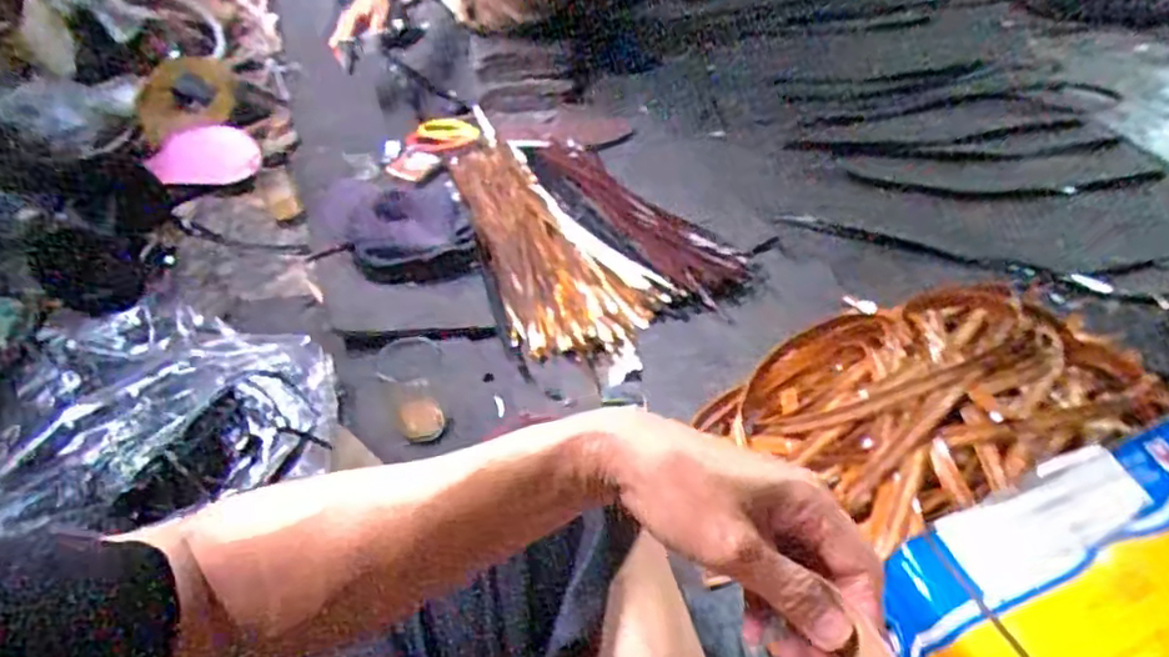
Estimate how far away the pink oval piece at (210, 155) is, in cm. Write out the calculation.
Opposite edges: (144, 162), (262, 162)
Real size ≈ 19.0 cm
Size in the image = 262 - 144 = 118 px
Focal length ≈ 800 px
Distance = focal length × real size / size in the image = 800 × 19.0 / 118 = 128.8 cm
